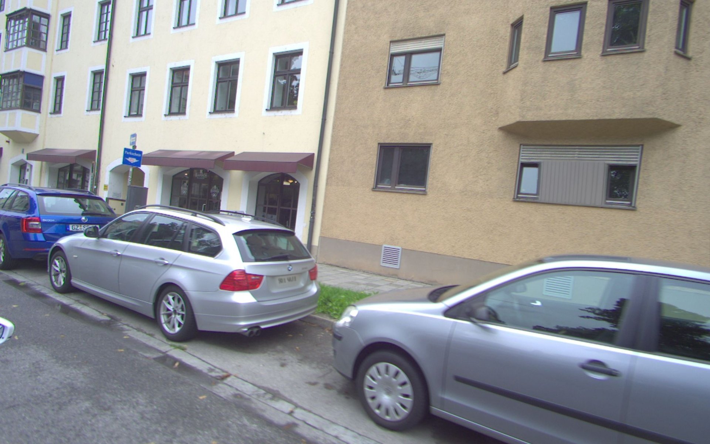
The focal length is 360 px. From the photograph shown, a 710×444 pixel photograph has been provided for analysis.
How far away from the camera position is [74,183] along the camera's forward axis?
762 inches

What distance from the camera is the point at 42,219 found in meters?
6.17

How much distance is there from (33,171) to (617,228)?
26140mm

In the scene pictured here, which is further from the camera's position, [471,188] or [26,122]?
[26,122]

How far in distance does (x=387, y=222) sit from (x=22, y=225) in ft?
24.7

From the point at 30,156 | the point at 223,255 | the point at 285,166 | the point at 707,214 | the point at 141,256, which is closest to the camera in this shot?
the point at 223,255

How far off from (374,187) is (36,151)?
20.3 meters

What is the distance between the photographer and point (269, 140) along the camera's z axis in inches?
478

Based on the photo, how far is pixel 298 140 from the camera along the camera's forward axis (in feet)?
37.8

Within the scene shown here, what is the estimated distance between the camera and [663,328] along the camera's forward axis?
205cm

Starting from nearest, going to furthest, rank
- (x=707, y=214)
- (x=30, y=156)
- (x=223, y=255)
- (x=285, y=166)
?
(x=223, y=255)
(x=707, y=214)
(x=285, y=166)
(x=30, y=156)

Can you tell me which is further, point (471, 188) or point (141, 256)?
point (471, 188)

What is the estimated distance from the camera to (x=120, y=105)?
16.2m

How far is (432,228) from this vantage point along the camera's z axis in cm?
939

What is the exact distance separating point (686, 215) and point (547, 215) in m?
2.40

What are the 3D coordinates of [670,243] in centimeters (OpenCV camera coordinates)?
(619, 22, 721)

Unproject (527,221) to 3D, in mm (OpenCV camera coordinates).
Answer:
(3913, -243, 8379)

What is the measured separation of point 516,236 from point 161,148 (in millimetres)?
13670

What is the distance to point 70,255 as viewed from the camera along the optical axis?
17.3 feet

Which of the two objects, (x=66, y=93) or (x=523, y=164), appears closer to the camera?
(x=523, y=164)

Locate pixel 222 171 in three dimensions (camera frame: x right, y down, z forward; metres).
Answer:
(-4.84, -2.10, 13.11)

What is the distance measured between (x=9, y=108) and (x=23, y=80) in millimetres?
1872

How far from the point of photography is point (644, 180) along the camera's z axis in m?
7.42
